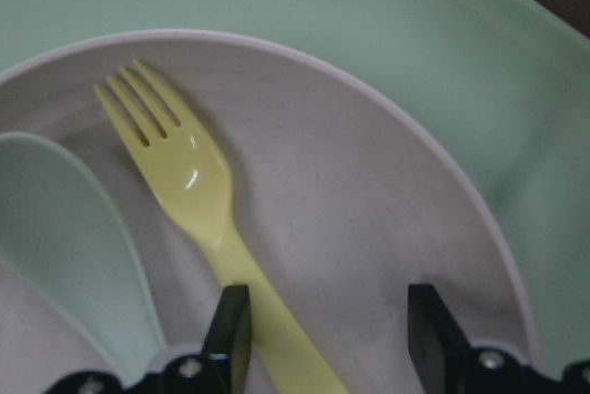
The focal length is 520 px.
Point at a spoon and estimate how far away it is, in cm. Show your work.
Location: (36, 204)
Edges: (33, 287), (113, 206)
Size in the image = √((113 - 33)² + (287 - 206)²) = 114 px
Actual size ≈ 3.6 cm
Distance from the camera = focal length × actual size / size in the image = 520 × 3.6 / 114 = 16.4 cm
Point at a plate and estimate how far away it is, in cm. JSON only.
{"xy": [356, 210], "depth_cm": 15.9}
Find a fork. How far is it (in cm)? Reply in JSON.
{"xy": [175, 154], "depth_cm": 15.3}
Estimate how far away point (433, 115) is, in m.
0.168
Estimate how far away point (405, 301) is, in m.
0.158
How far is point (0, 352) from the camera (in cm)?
16.0
